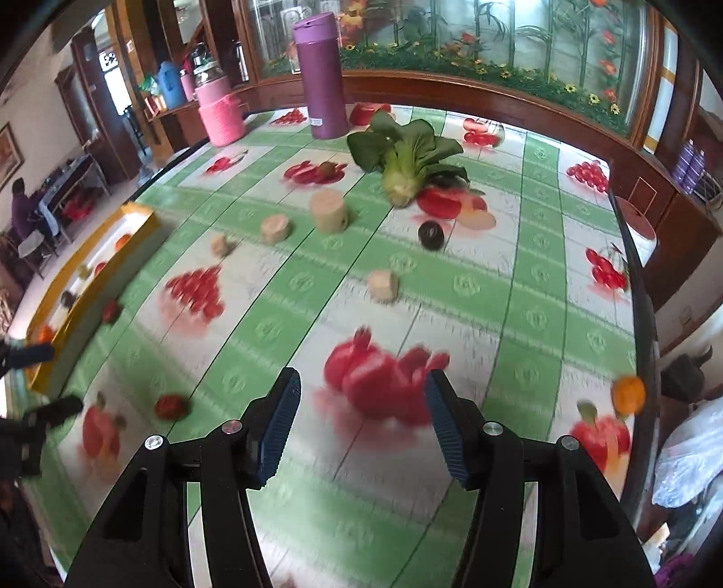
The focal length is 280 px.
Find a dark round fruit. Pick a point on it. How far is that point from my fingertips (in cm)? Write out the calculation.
Where the fingertips would meet: at (361, 378), depth ≈ 12.9 cm
Dark round fruit: at (430, 231), depth ≈ 23.0 cm
Forward = object depth - fingertip depth = 23.0 - 12.9 = 10.1 cm
Right of the fingertips ≈ 6.1 cm
Down from the fingertips ≈ -9.7 cm
Distance = √(forward² + right² + down²) = √(10.1² + 6.1² + (-9.7)²) = 15.3 cm
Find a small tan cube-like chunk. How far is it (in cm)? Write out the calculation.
Location: (382, 284)
Edges: (382, 270), (382, 302)
Apparent size = 302 - 270 = 32 px
True size ≈ 2.4 cm
Depth = focal length · true size / apparent size = 280 · 2.4 / 32 = 21.0 cm
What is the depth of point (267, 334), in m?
0.206
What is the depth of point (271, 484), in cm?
14.5
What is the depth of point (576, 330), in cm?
18.3
